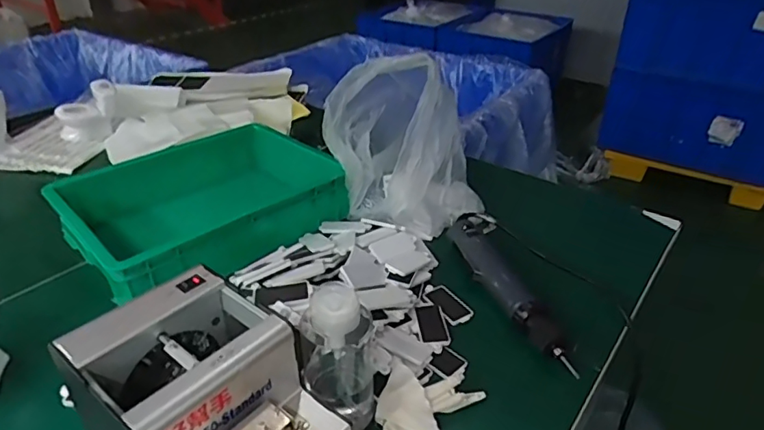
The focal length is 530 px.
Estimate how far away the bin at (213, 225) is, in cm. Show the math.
Edge pixels: (69, 244), (341, 165)
Actual size ≈ 39.7 cm
Size in the image = √((341 - 69)² + (244 - 165)²) = 283 px
Distance from the camera = focal length · actual size / size in the image = 530 · 39.7 / 283 = 74.3 cm
